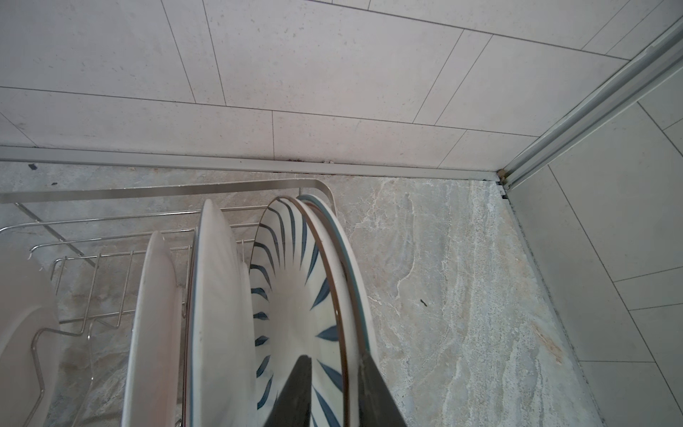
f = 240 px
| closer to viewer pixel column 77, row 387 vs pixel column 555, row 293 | Pixel column 77, row 387. |
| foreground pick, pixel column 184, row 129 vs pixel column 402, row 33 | Pixel column 402, row 33. |
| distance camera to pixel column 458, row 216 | 42 centimetres. |
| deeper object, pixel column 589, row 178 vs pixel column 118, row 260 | Pixel column 589, row 178. |
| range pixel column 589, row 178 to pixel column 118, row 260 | 67 centimetres. |
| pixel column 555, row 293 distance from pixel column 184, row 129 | 65 centimetres. |
